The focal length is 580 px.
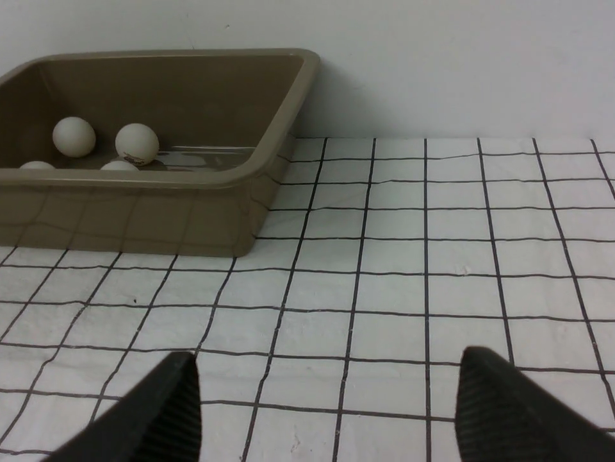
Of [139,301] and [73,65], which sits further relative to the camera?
[73,65]

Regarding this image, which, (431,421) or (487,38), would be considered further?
(487,38)

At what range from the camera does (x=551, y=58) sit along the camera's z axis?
0.500 metres

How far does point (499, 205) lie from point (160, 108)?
339mm

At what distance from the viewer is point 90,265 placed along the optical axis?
462 millimetres

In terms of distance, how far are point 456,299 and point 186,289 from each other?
0.628 feet

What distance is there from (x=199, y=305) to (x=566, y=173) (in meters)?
0.323

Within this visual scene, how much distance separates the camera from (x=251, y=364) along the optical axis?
36.1 cm

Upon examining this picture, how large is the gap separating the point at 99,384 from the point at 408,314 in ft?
0.659

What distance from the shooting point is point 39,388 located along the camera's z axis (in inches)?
14.29

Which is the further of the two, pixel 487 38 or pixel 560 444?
pixel 487 38

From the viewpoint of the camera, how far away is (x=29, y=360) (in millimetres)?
383

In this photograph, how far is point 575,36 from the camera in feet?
1.592

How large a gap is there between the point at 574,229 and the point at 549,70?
0.156 m

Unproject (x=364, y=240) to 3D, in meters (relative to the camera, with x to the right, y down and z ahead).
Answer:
(0.045, 0.008, 0.450)

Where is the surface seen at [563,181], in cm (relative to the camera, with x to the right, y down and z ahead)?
(21.3, -4.1, 48.6)

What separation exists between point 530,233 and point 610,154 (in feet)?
0.462

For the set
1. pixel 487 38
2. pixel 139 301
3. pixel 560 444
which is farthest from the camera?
pixel 487 38

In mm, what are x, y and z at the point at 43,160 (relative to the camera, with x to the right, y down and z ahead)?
(-262, -70, 580)

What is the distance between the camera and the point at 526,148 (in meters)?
0.534

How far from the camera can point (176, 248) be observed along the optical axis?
17.77 inches

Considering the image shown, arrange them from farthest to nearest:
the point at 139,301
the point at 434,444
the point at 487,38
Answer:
the point at 487,38
the point at 139,301
the point at 434,444

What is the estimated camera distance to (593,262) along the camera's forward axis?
40.4 cm
